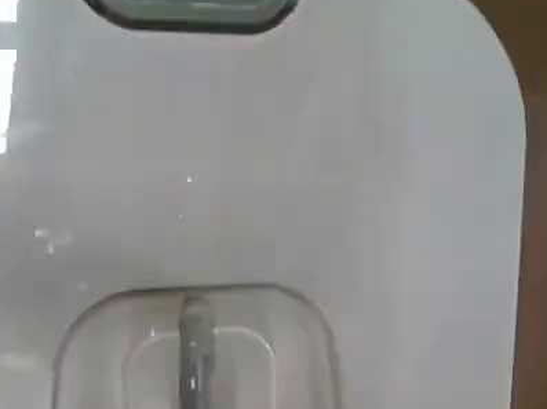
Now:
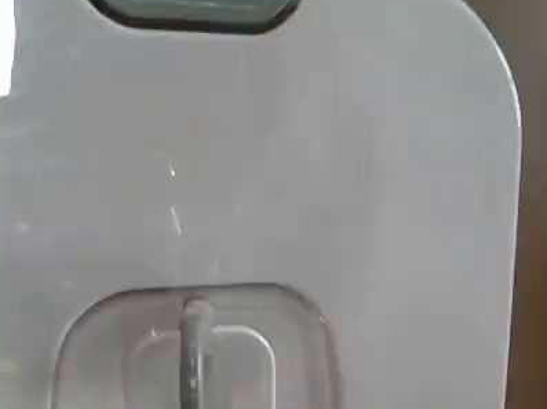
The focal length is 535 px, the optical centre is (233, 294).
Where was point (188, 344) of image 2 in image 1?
moved
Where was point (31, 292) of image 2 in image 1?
out of view
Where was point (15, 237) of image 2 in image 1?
out of view
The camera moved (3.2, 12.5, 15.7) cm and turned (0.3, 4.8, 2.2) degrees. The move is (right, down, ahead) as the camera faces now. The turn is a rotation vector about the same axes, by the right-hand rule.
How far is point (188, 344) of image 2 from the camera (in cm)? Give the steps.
In image 1: it moved, so can't triangulate
Depth ≈ 16.0 cm
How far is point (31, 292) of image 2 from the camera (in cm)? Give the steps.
In image 1: out of view, so can't triangulate
Depth ≈ 15.4 cm
